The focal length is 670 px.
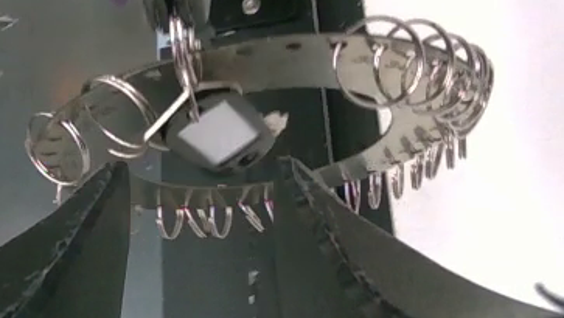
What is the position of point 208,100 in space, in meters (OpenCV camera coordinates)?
(-0.017, -0.014, 0.152)

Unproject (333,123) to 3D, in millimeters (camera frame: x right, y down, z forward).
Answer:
(35, -26, 487)

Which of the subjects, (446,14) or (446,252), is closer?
(446,252)

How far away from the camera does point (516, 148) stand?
45.4 centimetres

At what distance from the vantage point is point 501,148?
457mm

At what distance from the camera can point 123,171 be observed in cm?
13.6

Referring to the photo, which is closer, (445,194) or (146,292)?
(445,194)

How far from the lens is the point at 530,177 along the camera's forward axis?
1.472 ft

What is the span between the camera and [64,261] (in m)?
0.088

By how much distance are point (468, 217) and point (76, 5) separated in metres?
0.357

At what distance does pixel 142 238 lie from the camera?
501mm

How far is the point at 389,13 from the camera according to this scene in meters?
0.494

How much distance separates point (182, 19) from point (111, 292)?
5.9cm

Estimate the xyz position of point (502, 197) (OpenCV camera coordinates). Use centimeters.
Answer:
(13.9, 2.4, 45.0)

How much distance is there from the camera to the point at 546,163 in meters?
0.449

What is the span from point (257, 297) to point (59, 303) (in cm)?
40.2

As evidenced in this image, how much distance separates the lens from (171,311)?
48.2cm

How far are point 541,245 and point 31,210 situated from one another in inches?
14.49

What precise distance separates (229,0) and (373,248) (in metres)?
0.447
